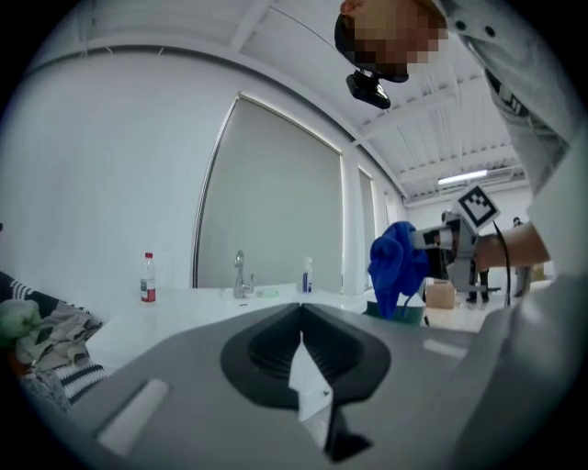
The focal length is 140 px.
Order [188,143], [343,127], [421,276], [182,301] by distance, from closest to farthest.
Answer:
[421,276], [182,301], [188,143], [343,127]

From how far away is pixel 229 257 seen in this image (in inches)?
34.93

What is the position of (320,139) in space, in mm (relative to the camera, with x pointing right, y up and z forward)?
(321, 1254, 1601)

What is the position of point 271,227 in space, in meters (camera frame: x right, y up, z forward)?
(-0.194, 0.056, 1.097)

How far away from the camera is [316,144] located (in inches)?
61.45

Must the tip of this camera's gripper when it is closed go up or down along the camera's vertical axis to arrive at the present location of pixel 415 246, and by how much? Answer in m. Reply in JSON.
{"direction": "up", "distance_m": 0.033}

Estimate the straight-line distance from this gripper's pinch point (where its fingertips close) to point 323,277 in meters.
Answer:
1.375

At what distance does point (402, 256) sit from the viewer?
17.5 centimetres

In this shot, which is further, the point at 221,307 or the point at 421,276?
the point at 221,307

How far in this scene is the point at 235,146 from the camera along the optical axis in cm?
96.7

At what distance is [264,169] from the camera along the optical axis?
1.102m

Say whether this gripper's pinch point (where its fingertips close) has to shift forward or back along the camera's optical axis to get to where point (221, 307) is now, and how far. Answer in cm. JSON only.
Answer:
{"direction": "forward", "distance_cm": 39.9}

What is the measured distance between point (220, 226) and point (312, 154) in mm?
1291

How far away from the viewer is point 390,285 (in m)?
0.187

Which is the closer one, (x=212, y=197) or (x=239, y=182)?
(x=212, y=197)

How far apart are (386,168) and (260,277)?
9.490 ft

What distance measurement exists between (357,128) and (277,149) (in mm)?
1373

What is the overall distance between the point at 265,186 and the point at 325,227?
2.490 feet

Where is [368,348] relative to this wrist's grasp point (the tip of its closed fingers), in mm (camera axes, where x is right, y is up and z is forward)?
(25, 1, -62)

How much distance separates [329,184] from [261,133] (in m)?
0.938

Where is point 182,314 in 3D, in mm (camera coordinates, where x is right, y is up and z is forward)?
(-397, -282, 364)

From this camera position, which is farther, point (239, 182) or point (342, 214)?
point (342, 214)

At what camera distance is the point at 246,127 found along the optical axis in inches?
40.41

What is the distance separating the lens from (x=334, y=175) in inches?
66.70

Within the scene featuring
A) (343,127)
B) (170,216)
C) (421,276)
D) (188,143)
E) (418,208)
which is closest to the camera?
(421,276)

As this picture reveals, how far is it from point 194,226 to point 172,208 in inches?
6.02

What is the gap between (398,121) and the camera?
1.256 metres
